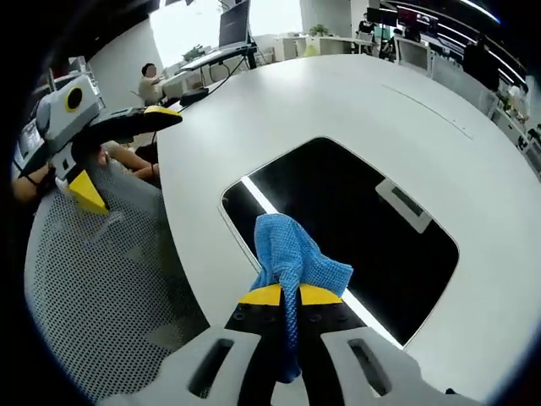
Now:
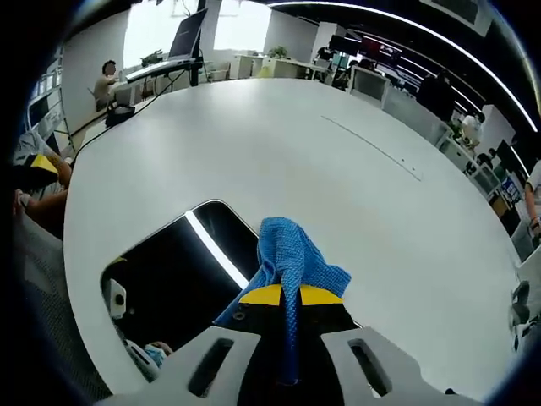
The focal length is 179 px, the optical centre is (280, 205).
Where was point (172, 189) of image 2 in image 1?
[278, 134]
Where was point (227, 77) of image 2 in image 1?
[274, 60]
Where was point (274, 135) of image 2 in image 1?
[347, 98]
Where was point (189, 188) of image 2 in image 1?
[293, 132]
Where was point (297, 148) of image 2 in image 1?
[368, 107]
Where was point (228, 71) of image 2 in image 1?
[273, 54]
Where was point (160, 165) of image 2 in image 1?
[259, 121]
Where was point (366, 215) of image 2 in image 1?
[427, 153]
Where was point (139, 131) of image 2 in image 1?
[223, 103]
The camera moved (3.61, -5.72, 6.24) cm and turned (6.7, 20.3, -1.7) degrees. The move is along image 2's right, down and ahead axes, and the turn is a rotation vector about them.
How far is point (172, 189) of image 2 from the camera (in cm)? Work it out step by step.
Match in image 1: (278, 134)
Lens distortion: too large to triangulate
Depth by eye: about 17.5 cm
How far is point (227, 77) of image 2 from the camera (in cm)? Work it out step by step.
Match in image 1: (274, 60)
Lens distortion: too large to triangulate
Depth by eye: about 371.9 cm
